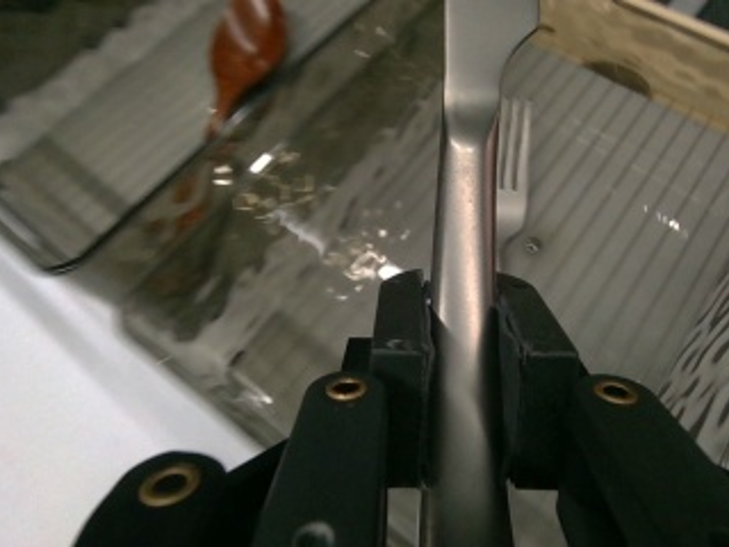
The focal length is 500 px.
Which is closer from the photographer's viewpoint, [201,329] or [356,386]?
[356,386]

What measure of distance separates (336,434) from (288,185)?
16.3cm

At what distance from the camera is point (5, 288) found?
0.801ft

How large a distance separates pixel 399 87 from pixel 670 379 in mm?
167

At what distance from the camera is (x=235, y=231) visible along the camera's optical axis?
0.671ft

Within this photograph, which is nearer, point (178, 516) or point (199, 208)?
point (178, 516)

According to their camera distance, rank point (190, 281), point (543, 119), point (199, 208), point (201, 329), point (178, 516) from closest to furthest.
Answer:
point (178, 516) < point (199, 208) < point (190, 281) < point (201, 329) < point (543, 119)

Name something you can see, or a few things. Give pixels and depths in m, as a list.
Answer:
- shiny metal fork (511,149): 0.236 m

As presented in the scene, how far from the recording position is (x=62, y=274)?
0.496 ft

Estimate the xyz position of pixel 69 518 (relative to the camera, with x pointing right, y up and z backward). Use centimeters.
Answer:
(-11.3, -9.4, -19.8)

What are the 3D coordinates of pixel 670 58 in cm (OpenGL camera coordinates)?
(15.2, 10.7, -23.4)

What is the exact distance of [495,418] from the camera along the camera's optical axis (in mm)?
78

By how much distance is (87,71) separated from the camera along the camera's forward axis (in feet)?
0.964

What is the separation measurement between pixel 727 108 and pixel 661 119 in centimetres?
2.9

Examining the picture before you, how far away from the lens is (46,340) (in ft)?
0.754

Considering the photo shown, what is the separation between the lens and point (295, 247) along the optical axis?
0.759 feet

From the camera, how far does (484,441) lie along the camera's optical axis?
0.076 meters

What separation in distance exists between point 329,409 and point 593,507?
0.115ft
